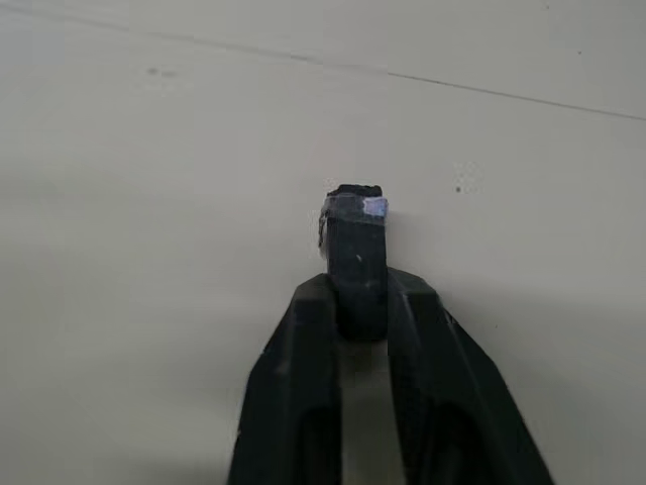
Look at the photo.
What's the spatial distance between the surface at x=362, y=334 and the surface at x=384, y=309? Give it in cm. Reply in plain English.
About 0.7 cm apart.
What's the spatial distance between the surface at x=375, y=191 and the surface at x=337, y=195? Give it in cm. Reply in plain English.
About 1.0 cm apart.
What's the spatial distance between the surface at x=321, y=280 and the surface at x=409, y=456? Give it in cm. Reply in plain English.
About 3.9 cm apart.
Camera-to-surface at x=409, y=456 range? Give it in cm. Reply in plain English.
7.1 cm or so.
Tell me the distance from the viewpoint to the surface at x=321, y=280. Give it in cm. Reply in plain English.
I'd estimate 9.0 cm.
